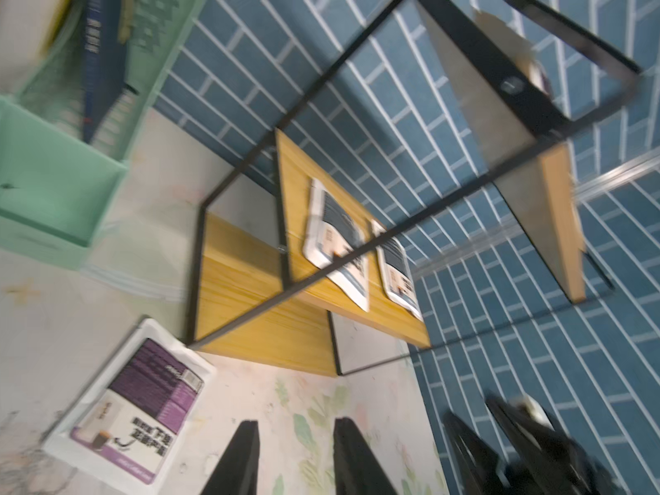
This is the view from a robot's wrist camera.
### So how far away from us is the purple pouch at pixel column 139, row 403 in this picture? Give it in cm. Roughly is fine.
24 centimeters

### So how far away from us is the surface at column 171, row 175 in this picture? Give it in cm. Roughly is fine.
40 centimeters

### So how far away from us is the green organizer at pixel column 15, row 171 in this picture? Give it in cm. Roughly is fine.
21 centimeters

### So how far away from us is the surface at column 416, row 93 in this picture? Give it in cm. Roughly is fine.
52 centimeters

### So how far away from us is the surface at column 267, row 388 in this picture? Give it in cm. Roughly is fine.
37 centimeters

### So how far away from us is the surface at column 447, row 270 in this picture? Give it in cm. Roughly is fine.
88 centimeters

